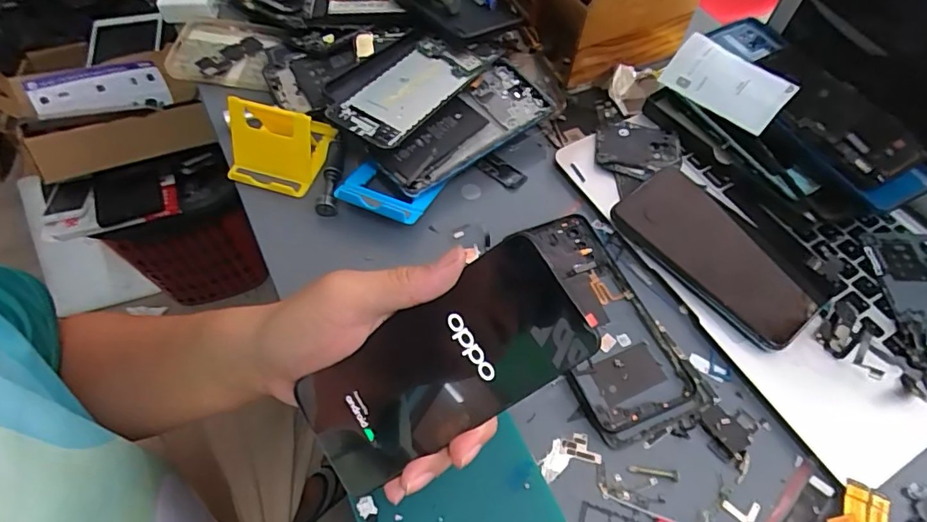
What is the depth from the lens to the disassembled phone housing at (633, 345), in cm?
37.3
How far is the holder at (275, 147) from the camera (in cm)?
43.2
